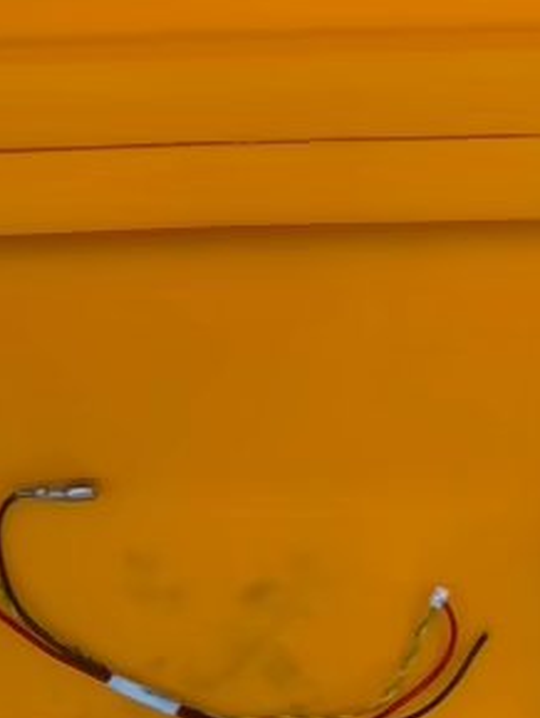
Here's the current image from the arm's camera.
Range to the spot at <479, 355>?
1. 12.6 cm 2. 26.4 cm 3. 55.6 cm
2. 26.4 cm
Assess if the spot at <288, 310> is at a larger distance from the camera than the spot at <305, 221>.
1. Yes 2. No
1. Yes
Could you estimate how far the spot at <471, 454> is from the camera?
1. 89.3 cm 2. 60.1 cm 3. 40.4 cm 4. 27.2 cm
4. 27.2 cm
